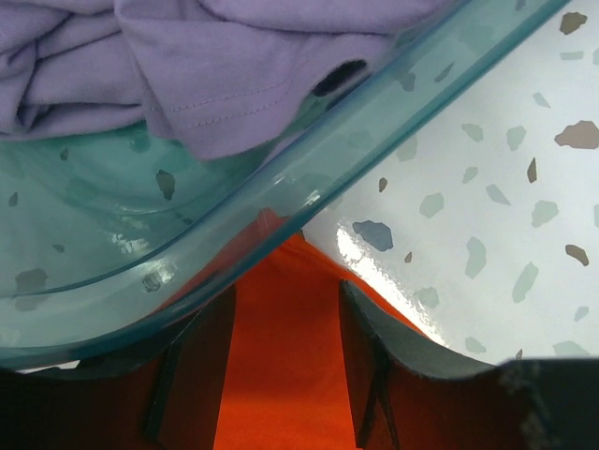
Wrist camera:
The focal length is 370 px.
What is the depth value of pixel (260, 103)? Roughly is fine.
It's about 13 centimeters away.

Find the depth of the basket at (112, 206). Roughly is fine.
The camera is 15 centimeters from the basket at (112, 206).

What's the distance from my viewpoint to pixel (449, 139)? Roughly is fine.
Approximately 16 centimeters.

